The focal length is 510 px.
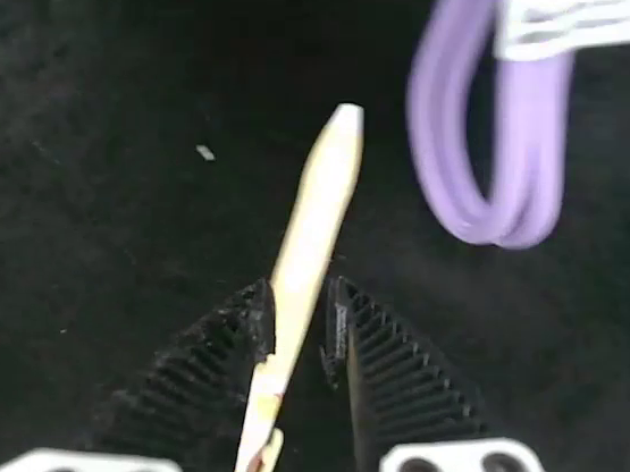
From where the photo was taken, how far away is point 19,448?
14.6 cm

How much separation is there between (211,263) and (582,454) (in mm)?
121

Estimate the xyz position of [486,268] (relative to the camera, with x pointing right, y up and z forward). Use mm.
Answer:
(46, -9, 139)

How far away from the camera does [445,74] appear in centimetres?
12.1

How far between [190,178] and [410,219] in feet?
0.191

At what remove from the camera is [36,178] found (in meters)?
0.130

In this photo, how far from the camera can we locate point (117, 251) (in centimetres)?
13.5

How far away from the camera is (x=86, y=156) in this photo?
0.425ft

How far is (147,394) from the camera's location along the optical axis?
9.3 cm

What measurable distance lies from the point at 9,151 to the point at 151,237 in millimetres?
40

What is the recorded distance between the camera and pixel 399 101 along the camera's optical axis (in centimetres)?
12.9

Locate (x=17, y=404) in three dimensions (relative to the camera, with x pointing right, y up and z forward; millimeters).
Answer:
(-82, -47, 143)

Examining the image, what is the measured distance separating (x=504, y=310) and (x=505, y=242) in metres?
0.022

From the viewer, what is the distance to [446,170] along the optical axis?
0.125 meters
